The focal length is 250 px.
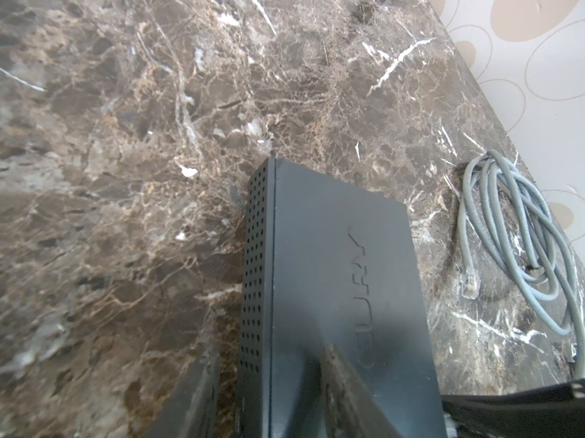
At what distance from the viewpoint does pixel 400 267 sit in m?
0.15

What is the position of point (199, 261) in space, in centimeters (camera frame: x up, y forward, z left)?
(-1.8, 10.9, 4.3)

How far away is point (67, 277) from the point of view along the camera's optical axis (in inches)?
3.20

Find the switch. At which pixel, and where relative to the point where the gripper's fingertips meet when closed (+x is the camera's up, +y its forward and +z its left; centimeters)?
[332, 283], offset (2.3, 2.1, -2.7)

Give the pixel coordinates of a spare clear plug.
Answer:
[469, 281]

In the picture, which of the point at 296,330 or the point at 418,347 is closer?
the point at 296,330

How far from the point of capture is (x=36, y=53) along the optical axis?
0.10 metres

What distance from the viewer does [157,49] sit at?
0.13 metres

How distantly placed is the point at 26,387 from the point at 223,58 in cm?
17.1

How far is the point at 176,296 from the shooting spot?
99 mm

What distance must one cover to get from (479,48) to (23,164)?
66.5cm

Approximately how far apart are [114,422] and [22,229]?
0.231 feet

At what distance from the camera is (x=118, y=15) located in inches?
4.77

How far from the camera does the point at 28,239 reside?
78mm

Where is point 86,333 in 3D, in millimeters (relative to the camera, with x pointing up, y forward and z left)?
(-38, 80, 72)

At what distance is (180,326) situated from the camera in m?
0.10

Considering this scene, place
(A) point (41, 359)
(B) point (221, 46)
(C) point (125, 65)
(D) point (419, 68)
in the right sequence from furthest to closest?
(D) point (419, 68)
(B) point (221, 46)
(C) point (125, 65)
(A) point (41, 359)

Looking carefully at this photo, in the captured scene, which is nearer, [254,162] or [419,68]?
[254,162]

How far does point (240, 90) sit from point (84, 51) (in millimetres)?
80
